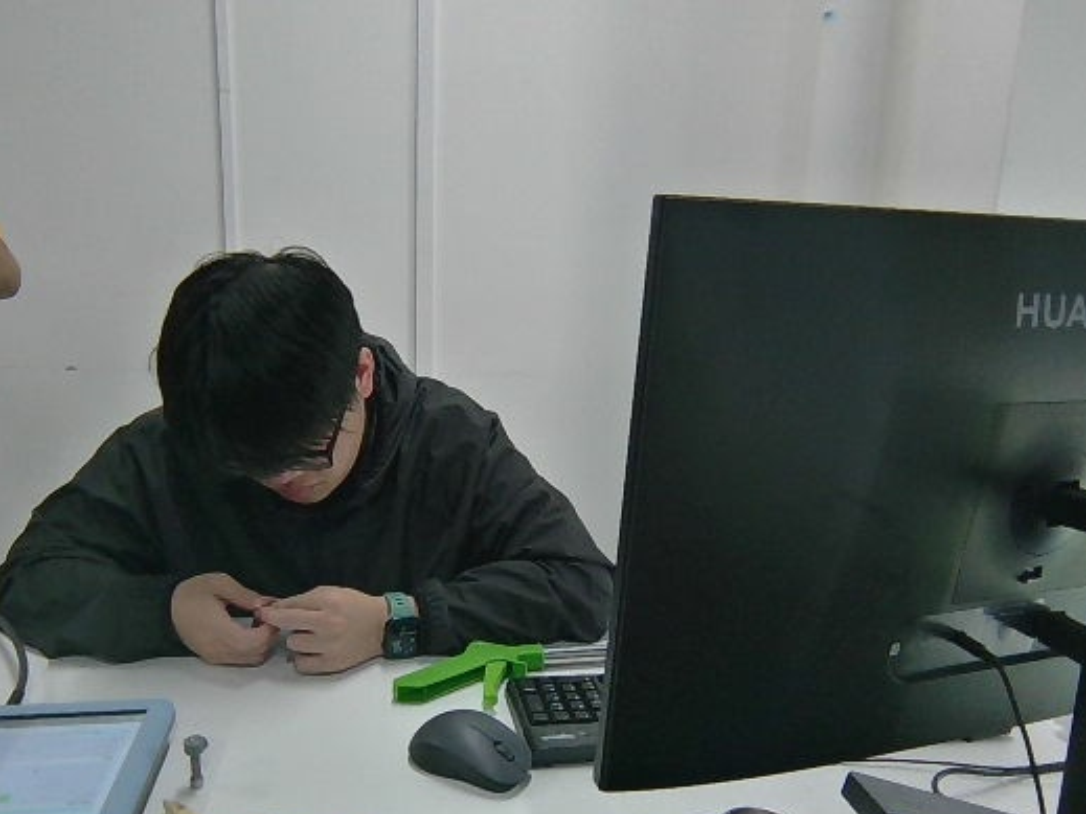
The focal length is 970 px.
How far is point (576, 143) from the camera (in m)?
2.180
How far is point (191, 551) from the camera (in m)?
1.090
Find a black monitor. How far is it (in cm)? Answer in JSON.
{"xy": [850, 482], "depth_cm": 51.2}
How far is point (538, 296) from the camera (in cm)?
225.4
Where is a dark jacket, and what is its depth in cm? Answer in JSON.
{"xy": [296, 522], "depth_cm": 109.7}
